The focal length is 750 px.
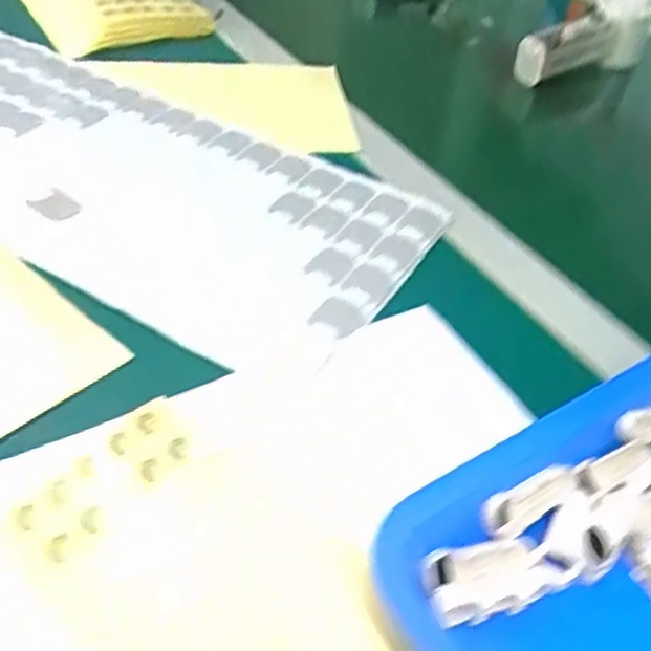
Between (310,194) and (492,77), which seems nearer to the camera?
(310,194)

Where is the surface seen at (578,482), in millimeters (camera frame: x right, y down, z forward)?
(119, 74, 352)

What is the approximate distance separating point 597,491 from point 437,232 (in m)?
0.212

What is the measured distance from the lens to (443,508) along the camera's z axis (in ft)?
1.069

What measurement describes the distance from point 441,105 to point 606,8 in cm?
34.8

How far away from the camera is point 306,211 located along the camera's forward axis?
509 mm

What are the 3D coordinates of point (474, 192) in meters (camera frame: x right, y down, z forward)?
(0.237, -0.212, 1.189)

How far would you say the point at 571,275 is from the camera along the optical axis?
1266 mm

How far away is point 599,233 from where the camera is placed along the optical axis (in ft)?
4.019

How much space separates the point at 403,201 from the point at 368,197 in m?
0.026

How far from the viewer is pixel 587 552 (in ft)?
1.065

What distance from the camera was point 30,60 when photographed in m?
0.630

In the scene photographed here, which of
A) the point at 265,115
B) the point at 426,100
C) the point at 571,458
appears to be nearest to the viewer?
the point at 571,458

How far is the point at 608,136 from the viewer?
1.122 metres

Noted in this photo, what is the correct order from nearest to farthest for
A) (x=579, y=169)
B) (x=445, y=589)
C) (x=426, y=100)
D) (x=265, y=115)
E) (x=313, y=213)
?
(x=445, y=589), (x=313, y=213), (x=265, y=115), (x=426, y=100), (x=579, y=169)

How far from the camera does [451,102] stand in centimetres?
104.7

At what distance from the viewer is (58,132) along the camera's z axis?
0.571 metres

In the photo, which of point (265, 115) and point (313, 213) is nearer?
point (313, 213)

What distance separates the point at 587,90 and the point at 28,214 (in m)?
0.530

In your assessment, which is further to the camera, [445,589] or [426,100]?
[426,100]

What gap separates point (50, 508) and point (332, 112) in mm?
479

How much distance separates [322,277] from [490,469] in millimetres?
173

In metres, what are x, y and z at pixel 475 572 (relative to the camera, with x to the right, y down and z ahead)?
(0.064, 0.106, 0.320)
